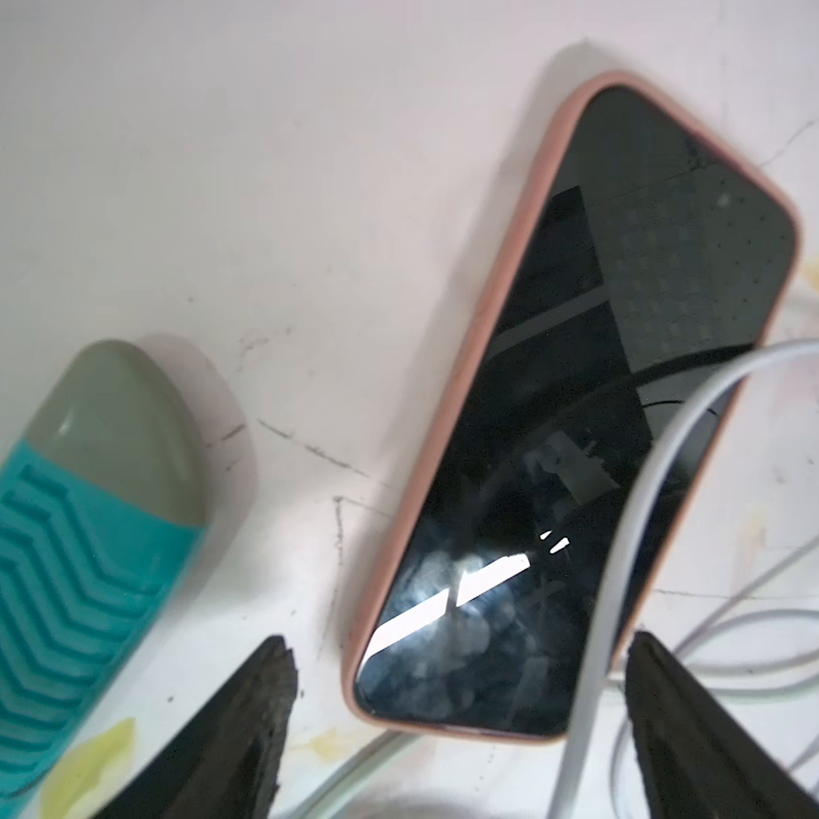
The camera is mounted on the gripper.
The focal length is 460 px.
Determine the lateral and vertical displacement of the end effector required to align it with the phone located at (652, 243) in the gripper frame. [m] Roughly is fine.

right: 0.04 and up: 0.07

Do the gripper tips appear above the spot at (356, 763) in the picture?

yes

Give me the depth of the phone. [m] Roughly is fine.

0.10

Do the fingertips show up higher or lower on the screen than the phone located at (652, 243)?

lower

